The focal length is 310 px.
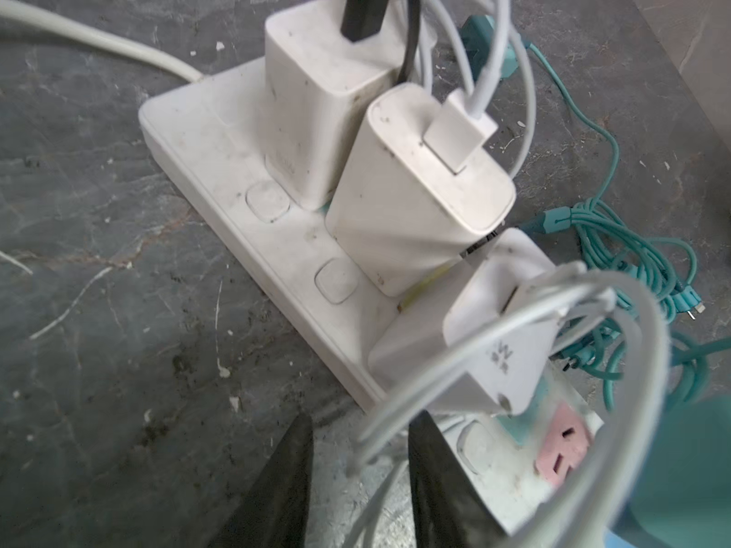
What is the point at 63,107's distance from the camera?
0.444ft

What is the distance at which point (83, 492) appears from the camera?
105 millimetres

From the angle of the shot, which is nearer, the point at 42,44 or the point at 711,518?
the point at 711,518

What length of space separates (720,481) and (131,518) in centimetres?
16.6

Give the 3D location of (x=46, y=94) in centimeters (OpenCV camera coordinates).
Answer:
(-14.6, -7.7, 13.4)

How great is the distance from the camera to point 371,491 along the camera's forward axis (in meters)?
0.14

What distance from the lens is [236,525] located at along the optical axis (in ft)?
0.20

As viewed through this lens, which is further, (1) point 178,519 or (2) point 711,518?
(1) point 178,519

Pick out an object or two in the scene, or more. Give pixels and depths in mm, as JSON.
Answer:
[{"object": "teal plug", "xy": [720, 474], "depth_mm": 71}]

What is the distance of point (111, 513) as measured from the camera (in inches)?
4.16

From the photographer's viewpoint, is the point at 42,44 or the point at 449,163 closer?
the point at 449,163

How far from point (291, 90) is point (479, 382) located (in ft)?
0.29

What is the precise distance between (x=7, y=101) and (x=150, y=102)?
0.230ft

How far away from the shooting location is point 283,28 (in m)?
0.08

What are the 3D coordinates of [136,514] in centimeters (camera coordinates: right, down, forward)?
(-7.9, 7.7, 10.8)

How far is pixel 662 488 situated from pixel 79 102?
0.25m

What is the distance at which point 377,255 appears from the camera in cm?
11.5

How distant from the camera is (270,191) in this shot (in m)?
0.13
